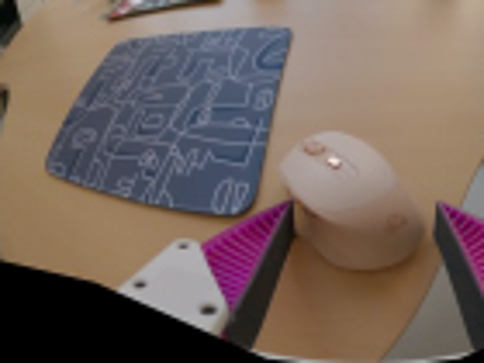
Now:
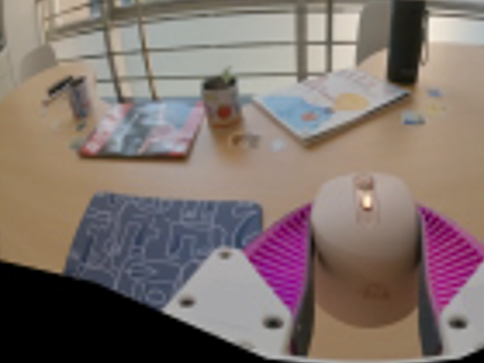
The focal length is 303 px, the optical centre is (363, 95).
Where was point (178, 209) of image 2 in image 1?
[202, 38]
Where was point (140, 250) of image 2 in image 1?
[150, 80]
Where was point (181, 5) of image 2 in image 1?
out of view
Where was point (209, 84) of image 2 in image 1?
out of view
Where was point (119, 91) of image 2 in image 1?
out of view
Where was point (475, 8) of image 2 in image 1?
out of view
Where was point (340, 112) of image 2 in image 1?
out of view
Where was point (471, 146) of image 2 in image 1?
out of view
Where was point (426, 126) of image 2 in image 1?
out of view
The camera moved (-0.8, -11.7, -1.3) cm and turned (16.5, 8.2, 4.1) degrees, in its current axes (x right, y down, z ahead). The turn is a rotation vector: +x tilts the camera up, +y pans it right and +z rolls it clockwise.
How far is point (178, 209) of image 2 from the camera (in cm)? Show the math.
In image 1: (202, 38)
Lens distortion: too large to triangulate
Depth by eye: about 34.2 cm
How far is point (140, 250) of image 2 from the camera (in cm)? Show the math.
In image 1: (150, 80)
Lens distortion: too large to triangulate
Depth by eye: about 26.1 cm
